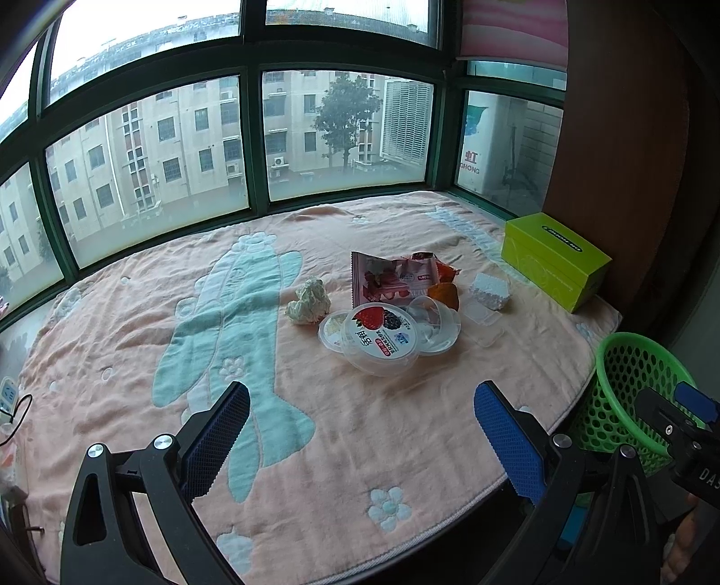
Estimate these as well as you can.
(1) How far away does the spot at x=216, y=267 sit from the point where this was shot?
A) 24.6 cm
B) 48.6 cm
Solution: B
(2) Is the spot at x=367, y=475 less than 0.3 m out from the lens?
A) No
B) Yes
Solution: B
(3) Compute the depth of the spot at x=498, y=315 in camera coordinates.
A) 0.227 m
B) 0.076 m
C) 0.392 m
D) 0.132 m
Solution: C
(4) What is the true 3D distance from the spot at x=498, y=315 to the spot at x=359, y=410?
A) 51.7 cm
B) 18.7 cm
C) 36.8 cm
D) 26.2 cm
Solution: D
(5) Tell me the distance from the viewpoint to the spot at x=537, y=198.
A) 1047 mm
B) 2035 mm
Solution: A
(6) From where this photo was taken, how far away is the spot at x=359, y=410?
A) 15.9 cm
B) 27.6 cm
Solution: B
